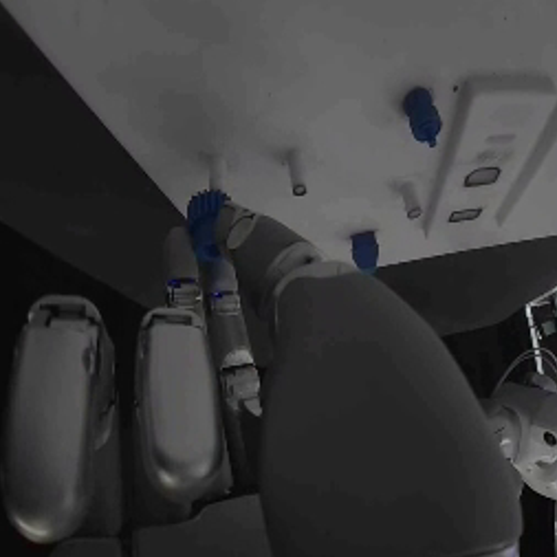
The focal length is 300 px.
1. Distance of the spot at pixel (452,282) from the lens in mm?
approximately 319 millimetres
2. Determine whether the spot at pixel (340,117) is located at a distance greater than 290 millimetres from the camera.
no
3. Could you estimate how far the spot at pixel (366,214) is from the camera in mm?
approximately 195 millimetres
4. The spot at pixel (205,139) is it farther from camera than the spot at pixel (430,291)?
no
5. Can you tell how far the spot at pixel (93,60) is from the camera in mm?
approximately 88 millimetres
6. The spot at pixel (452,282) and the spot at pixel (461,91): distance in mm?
approximately 253 millimetres
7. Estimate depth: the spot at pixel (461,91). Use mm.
approximately 112 millimetres
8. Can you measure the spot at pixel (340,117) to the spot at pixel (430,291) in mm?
approximately 275 millimetres
